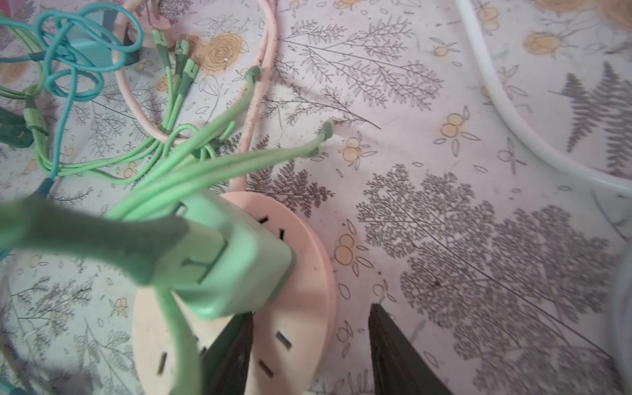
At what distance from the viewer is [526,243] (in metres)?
0.111

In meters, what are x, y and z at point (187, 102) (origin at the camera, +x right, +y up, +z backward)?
(-0.107, 0.071, -0.190)

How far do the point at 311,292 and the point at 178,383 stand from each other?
0.051m

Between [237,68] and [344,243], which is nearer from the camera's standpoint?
[344,243]

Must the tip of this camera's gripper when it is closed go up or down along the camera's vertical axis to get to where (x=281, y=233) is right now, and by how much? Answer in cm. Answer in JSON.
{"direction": "up", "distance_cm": 3.1}

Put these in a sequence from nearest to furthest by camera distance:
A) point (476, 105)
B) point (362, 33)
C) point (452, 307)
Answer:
point (452, 307) < point (476, 105) < point (362, 33)

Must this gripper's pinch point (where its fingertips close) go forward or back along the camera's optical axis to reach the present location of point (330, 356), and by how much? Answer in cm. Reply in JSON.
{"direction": "forward", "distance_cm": 1.9}

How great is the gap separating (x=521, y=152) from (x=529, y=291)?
69 mm

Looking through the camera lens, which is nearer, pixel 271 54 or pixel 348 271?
pixel 348 271

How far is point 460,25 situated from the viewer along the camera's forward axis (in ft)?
0.517

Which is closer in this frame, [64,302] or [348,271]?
[348,271]

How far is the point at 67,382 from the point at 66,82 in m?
0.263

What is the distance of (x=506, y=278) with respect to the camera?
0.109 m

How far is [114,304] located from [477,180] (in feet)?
0.778

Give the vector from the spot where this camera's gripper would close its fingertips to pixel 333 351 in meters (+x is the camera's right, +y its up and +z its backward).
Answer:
(0.012, -0.026, -0.019)

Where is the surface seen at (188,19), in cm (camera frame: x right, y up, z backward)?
(-12.6, 16.3, -22.5)

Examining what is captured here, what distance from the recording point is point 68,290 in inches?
6.21

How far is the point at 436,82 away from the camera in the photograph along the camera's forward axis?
148mm

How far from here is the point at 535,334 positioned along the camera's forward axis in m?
0.100

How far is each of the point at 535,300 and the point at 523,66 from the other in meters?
0.129

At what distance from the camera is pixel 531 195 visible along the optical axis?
0.384 feet

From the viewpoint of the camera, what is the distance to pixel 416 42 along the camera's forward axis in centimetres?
16.1

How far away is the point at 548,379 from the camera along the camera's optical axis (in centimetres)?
9.5

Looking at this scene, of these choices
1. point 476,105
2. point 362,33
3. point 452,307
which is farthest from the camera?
point 362,33

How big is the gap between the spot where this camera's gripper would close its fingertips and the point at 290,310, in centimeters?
0.9

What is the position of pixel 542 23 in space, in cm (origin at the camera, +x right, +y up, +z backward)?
(15.1, 10.3, -14.5)

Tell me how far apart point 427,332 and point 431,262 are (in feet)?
0.103
